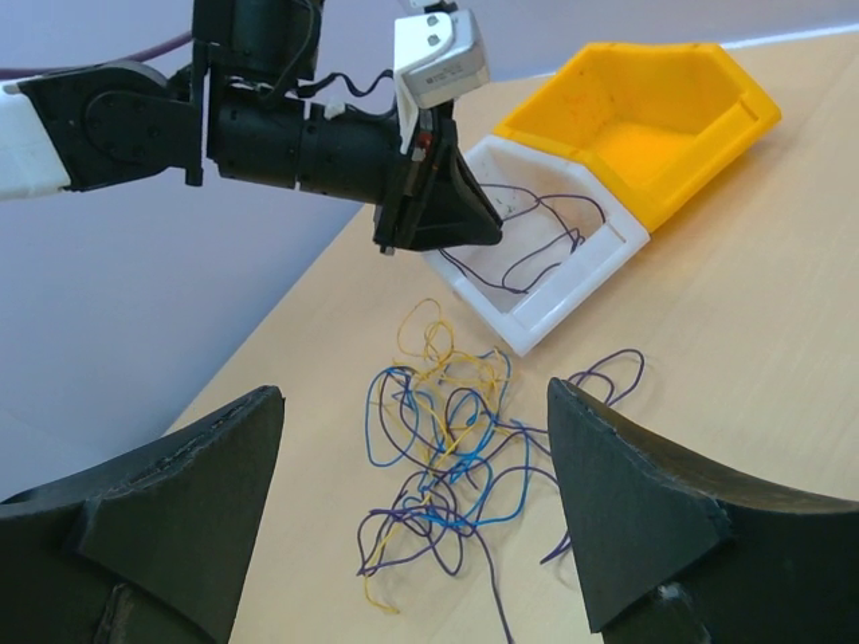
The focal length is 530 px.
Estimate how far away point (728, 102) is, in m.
0.375
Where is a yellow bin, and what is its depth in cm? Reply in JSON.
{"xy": [654, 117], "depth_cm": 46.4}
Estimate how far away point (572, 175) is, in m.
0.369
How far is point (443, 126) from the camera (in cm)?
32.1
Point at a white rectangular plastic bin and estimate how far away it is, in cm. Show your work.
Position in the image: (524, 315)
Opposite edges: (459, 295), (585, 169)
Apparent size = √((585 - 459)² + (295 - 169)²) = 178 px
Real size ≈ 12.3 cm
Depth = focal length × real size / apparent size = 530 × 12.3 / 178 = 36.6 cm
